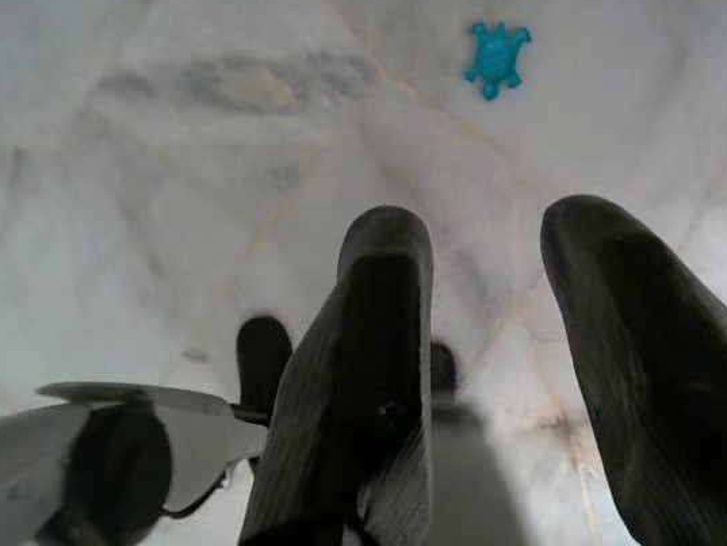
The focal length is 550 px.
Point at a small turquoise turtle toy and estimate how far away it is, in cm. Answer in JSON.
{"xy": [500, 45], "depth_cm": 64.7}
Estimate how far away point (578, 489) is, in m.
0.616
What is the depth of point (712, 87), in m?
0.630
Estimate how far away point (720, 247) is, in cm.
61.9
